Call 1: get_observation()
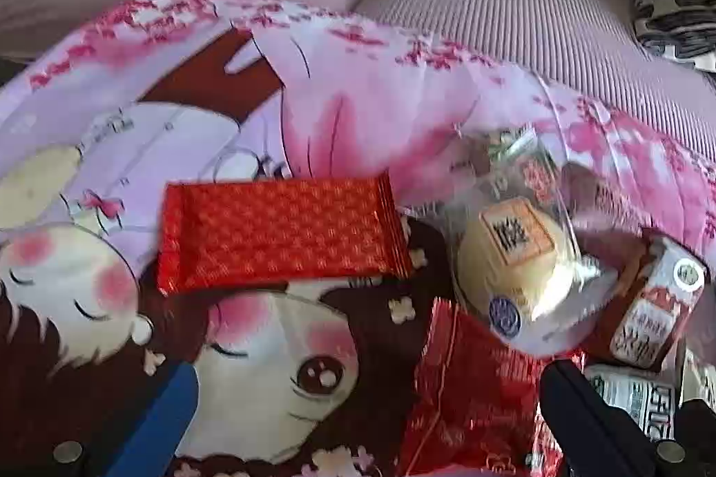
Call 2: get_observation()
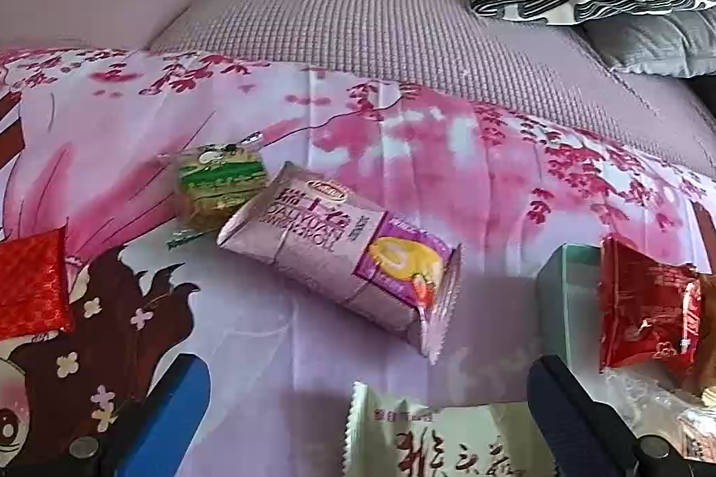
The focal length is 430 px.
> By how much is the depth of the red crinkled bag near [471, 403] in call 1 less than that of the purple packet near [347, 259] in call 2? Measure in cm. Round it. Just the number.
3
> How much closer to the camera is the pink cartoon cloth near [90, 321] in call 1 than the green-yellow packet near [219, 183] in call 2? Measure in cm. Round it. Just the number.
4
